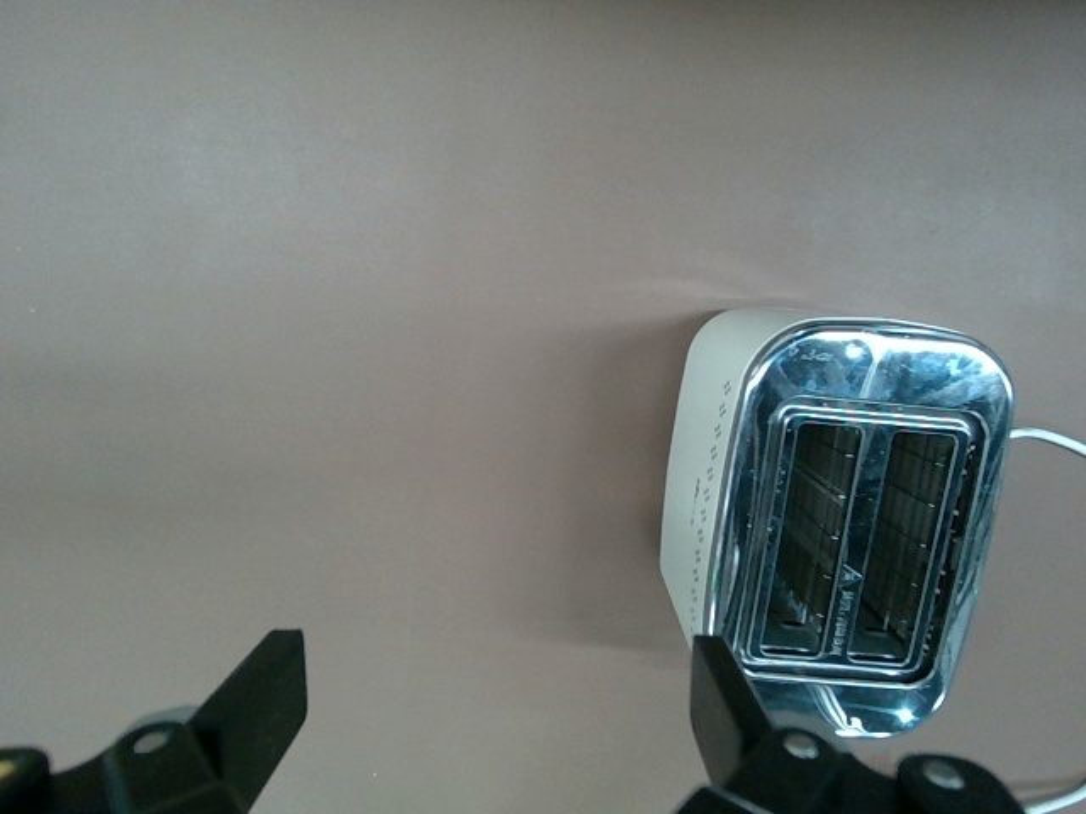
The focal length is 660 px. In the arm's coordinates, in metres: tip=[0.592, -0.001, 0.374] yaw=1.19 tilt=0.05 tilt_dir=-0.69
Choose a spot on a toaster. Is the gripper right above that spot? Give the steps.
Toaster: pixel (840, 518)
Where the gripper would land: (537, 406)
Error right in the picture ≈ 0.174 m
Error up in the picture ≈ -0.037 m
Picture right, in the arm's axes = (cos(yaw), sin(yaw)) = (cos(1.19), sin(1.19)) = (0.372, 0.928)
Picture up, in the arm's axes = (-sin(yaw), cos(yaw)) = (-0.928, 0.372)
Move = error right * picture right + error up * picture up = 0.174 * (0.372, 0.928) + (-0.037) * (-0.928, 0.372) = (0.099, 0.148) m
Target = tip + move = (0.592, -0.001) + (0.099, 0.148) = (0.691, 0.147) m
Distance to move = sqrt(0.099^2 + 0.148^2) = 0.178 m
Lined up (within 0.02 m)? 0.178 >= 0.02, so no
